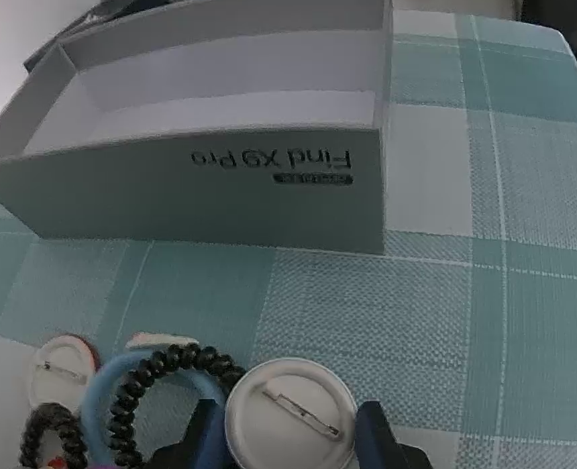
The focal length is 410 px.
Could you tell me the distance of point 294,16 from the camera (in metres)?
0.171

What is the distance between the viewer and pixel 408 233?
152 mm

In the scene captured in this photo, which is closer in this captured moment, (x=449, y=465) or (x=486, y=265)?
(x=449, y=465)

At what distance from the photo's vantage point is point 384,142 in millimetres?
108

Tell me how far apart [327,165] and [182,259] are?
0.083 metres

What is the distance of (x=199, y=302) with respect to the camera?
0.511 feet

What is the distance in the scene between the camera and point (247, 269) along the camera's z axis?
159mm

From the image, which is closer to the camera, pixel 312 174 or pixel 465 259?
pixel 312 174

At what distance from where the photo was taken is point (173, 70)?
8.23 inches

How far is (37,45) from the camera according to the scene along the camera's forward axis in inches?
35.94

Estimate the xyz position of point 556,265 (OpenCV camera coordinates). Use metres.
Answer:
(0.100, 0.008, 0.131)

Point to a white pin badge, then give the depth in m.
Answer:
(289, 433), 0.112 m

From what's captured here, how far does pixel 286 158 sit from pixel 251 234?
0.161 feet

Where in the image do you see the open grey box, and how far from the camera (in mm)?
(212, 160), 122 mm

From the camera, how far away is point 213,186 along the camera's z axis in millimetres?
134

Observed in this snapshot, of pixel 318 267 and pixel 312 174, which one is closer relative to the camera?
pixel 312 174

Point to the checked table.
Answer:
(514, 255)

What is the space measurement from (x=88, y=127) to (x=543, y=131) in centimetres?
25.0

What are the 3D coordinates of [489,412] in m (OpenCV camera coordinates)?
(0.064, 0.054, 0.110)

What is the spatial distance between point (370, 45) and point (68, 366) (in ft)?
0.634
